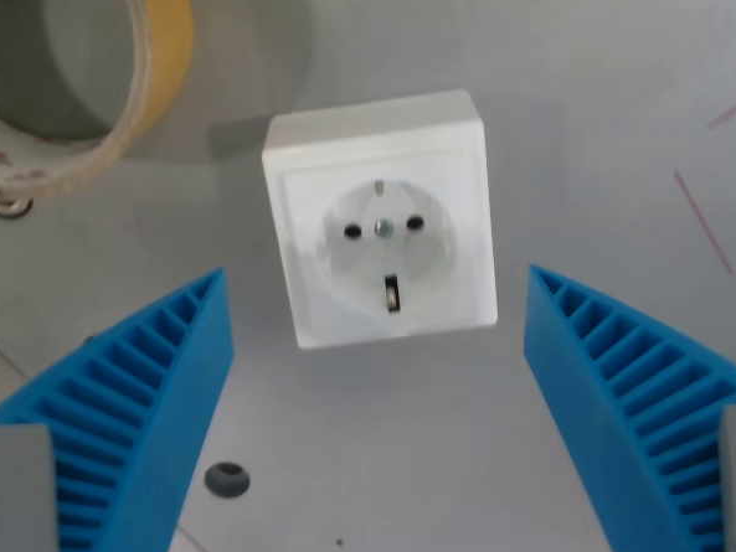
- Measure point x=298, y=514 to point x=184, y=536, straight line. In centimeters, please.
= 4.9
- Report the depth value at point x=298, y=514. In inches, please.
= 12.2
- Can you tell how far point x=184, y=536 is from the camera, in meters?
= 0.315
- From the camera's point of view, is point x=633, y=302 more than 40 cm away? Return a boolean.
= False
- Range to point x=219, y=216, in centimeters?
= 25.9
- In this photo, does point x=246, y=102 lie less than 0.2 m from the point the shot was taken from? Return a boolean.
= False
